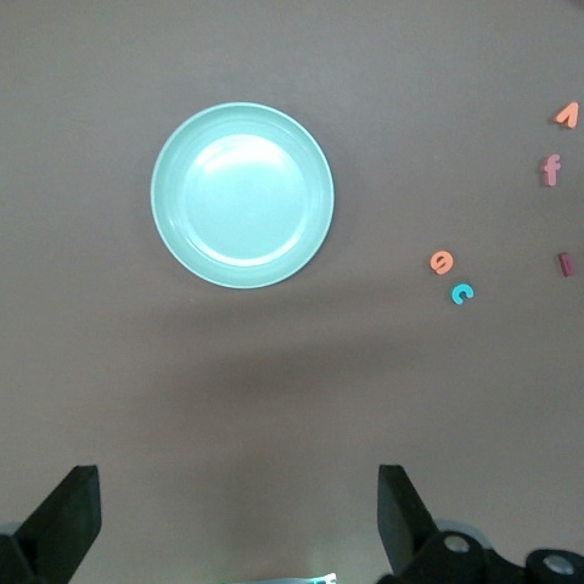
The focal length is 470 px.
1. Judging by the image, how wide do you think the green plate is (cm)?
Roughly 19.9 cm.
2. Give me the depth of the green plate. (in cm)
Roughly 52.6 cm.
